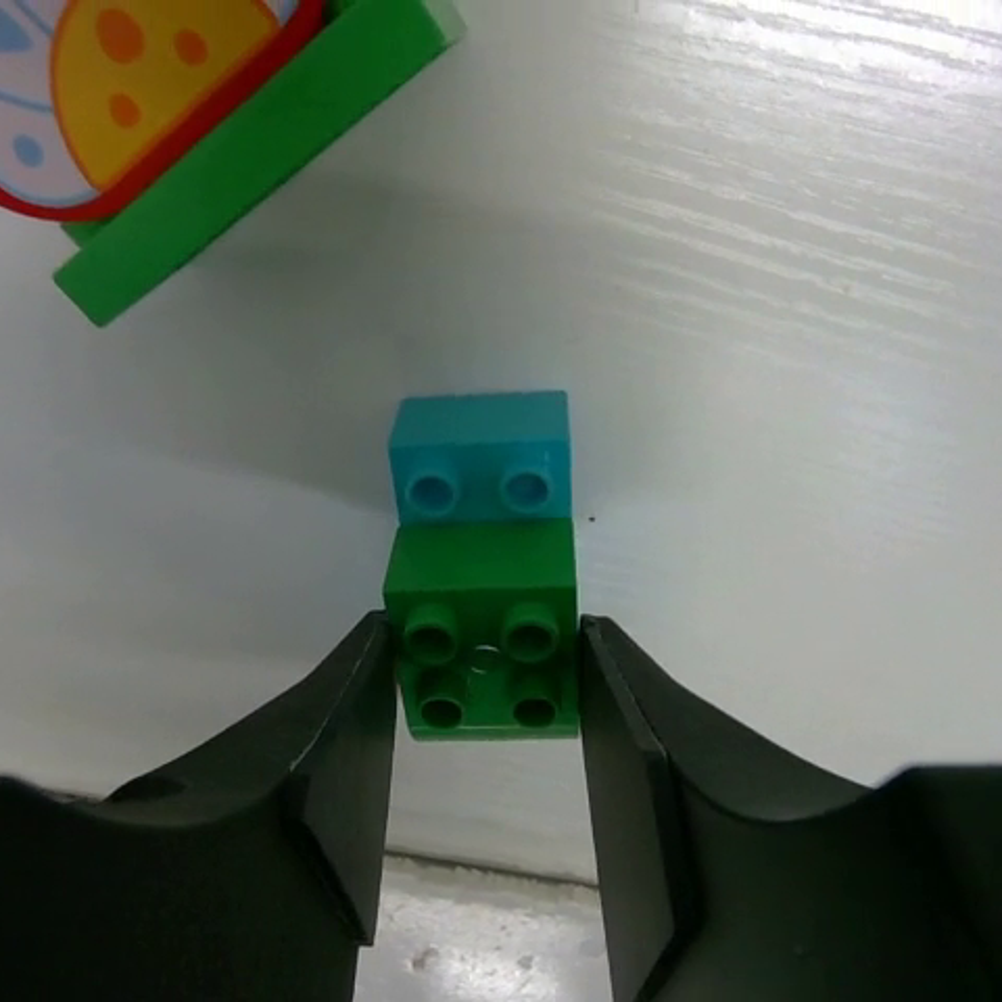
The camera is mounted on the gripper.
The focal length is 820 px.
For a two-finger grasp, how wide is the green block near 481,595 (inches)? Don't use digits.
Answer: One inch
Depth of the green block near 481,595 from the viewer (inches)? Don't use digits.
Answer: Five inches
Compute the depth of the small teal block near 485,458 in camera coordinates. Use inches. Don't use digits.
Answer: Six inches
